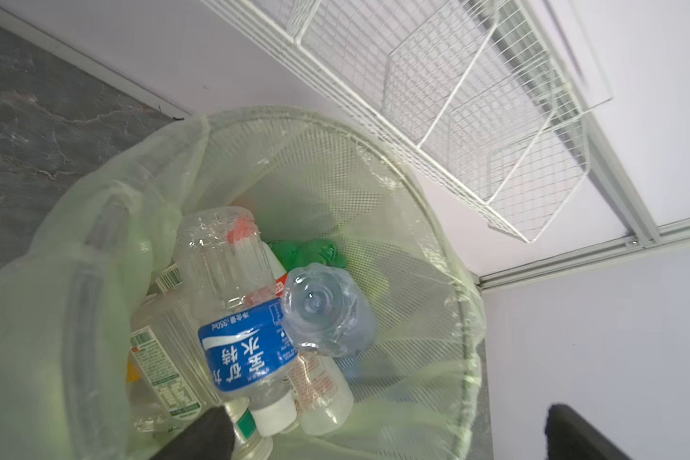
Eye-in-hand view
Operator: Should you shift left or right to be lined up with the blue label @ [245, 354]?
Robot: left
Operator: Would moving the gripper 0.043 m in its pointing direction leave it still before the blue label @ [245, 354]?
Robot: yes
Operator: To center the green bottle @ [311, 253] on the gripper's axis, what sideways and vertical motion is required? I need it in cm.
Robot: 7.0 cm left / 6.5 cm down
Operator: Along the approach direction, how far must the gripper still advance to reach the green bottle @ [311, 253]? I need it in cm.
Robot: approx. 22.9 cm
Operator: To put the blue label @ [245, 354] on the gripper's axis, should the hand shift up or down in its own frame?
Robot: down
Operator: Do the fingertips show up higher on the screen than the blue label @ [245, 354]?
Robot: no
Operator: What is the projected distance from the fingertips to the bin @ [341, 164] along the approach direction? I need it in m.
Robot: approx. 0.202 m
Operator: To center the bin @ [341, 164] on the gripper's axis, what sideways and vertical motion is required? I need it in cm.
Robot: 3.1 cm left / 2.7 cm up
